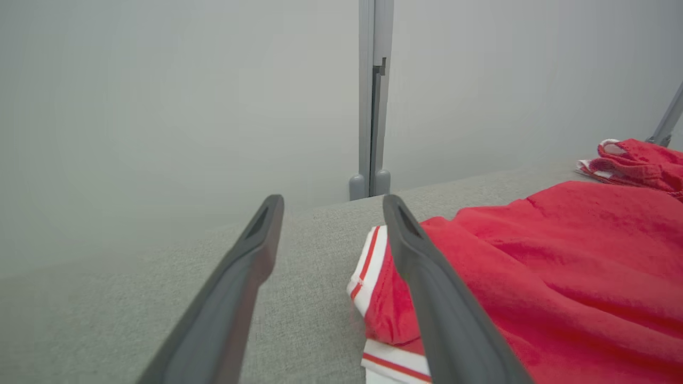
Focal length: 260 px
Query: Depth ordering question: the garment near (533, 256) in front of pixel (494, 156) relative to the camera? Answer yes or no.
Result: yes
Query: With pixel (628, 327) as zero, what's the depth of pixel (173, 49)?
Result: 278 mm
Query: What is the distance between pixel (360, 103) and the garment near (533, 256), measured point to point?
Result: 440 mm
Query: Find the distance between pixel (440, 264) and the camera.
Result: 72 mm
Query: Which is nearest the camera out of pixel (577, 312) and pixel (53, 93)?
Result: pixel (577, 312)
